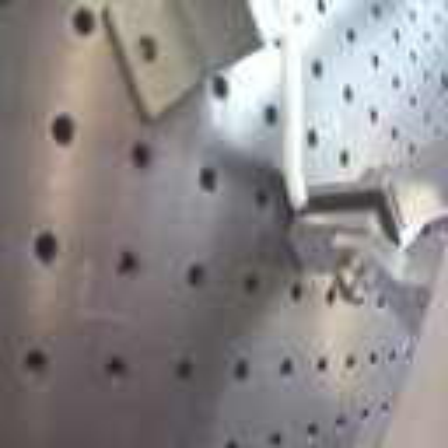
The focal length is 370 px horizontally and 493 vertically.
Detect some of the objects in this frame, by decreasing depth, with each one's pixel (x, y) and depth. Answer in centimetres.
1. white rod: [292, 54], 11.4 cm
2. metal bracket: [166, 50], 10.6 cm

